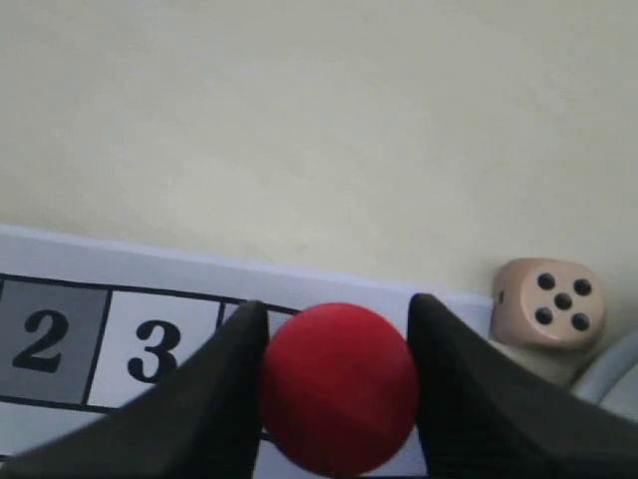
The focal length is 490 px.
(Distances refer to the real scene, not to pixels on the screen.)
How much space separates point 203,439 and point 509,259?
0.16 meters

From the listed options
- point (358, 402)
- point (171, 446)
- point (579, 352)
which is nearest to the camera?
point (171, 446)

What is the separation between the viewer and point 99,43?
0.22m

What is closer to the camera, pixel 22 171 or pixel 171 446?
pixel 171 446

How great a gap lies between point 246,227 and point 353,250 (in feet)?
0.15

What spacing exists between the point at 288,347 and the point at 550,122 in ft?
0.55

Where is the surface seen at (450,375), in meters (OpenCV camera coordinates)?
(0.023, 0.026, 0.085)

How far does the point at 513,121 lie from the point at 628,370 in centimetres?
11.0

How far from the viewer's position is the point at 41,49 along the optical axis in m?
0.22

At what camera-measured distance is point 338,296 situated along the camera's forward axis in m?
0.19

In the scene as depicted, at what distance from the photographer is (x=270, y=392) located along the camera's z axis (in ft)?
0.33

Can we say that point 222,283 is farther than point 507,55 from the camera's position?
No

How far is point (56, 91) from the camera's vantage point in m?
0.22

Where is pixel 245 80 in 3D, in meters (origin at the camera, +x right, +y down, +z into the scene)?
(-0.032, -0.063, 0.219)

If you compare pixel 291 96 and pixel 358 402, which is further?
pixel 291 96

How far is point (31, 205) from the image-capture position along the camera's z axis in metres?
0.20

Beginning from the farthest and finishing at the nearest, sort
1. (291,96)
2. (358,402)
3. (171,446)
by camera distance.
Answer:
1. (291,96)
2. (358,402)
3. (171,446)

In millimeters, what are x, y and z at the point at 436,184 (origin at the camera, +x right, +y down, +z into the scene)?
(50, -16, 206)

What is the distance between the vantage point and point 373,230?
7.89 inches

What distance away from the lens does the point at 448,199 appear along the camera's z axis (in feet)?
0.67

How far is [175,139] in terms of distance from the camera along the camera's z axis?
0.21 meters

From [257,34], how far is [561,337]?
0.574 feet

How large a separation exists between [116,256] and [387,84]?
13.6 centimetres
